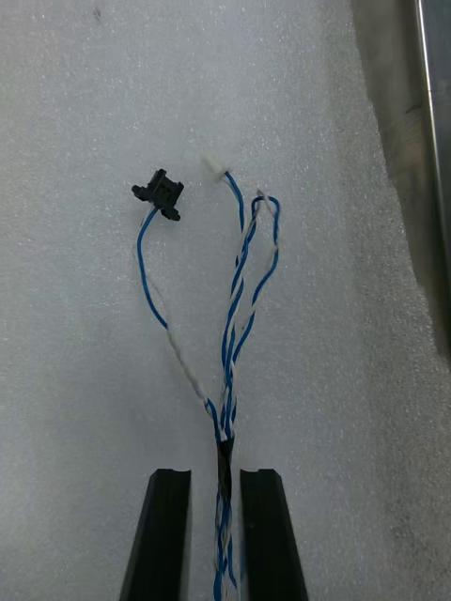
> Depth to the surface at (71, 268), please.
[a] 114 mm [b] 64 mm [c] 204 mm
a
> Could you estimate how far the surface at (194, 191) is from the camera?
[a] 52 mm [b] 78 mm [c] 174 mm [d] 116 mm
d
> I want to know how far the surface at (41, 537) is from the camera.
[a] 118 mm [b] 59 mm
a
